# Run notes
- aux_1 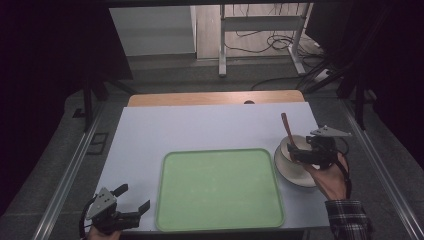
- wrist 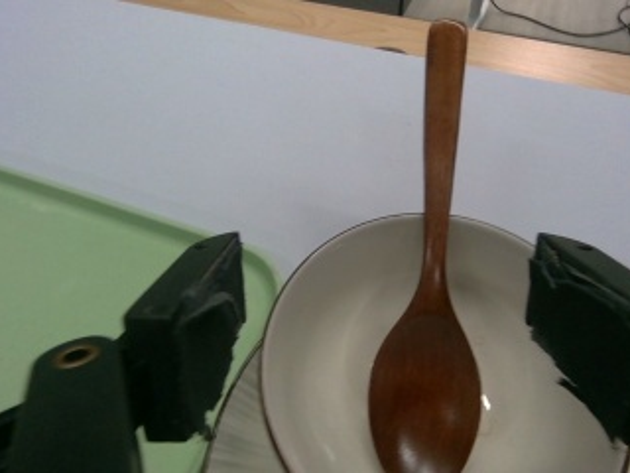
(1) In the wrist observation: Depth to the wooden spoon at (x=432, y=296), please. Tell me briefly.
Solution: Somewhere near 16.3 cm.
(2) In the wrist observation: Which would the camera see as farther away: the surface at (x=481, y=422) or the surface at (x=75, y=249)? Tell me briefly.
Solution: That would be the surface at (x=75, y=249).
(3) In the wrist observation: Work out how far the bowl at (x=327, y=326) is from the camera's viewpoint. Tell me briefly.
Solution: Approximately 17.2 cm.
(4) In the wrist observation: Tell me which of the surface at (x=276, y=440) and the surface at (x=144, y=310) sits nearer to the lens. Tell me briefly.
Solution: That's the surface at (x=144, y=310).
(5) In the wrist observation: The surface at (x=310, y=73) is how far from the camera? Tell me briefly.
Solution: 35.5 cm.
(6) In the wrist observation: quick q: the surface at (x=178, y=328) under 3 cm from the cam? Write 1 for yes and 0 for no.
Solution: 0
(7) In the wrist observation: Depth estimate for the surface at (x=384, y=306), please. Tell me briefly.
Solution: Somewhere near 18.0 cm.
